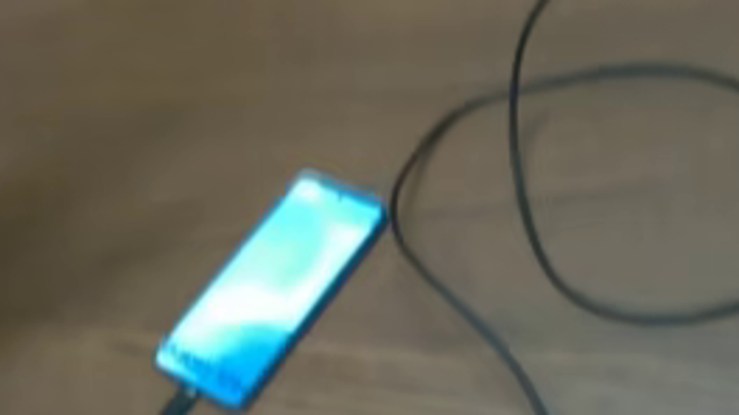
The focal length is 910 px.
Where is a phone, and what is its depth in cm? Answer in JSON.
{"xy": [236, 335], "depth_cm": 54.3}
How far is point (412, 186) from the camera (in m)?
0.595
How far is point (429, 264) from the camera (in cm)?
55.1
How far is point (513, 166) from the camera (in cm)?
58.5
